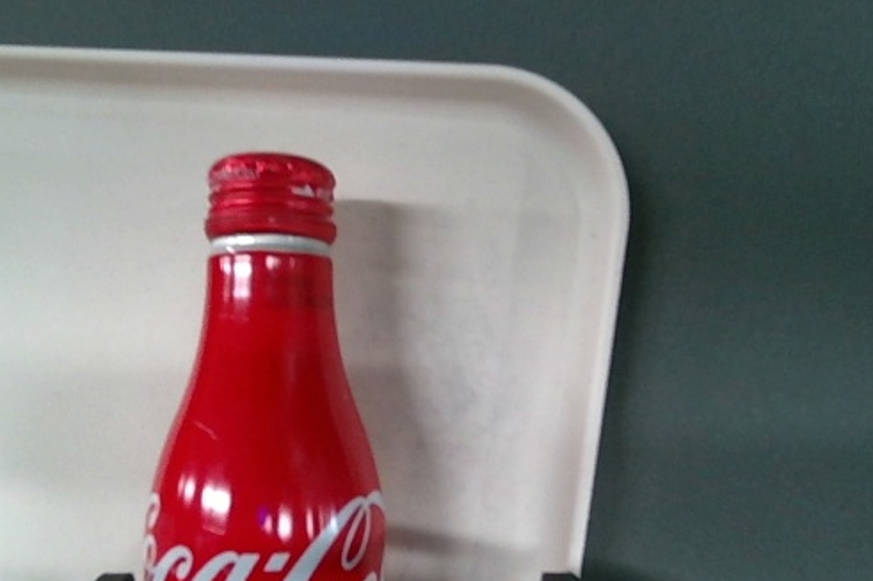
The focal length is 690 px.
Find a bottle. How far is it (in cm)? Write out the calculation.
Position in the image: (265, 523)
Endpoints: (160, 465), (374, 465)
Size in the image = 374 − 160 = 214 px
Physical size ≈ 4.4 cm
Depth = focal length × physical size ÷ size in the image = 690 × 4.4 ÷ 214 = 14.2 cm
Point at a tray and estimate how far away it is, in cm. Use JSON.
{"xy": [29, 430], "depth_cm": 20.3}
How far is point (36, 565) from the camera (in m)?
0.20
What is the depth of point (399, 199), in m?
0.18
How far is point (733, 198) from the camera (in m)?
0.17
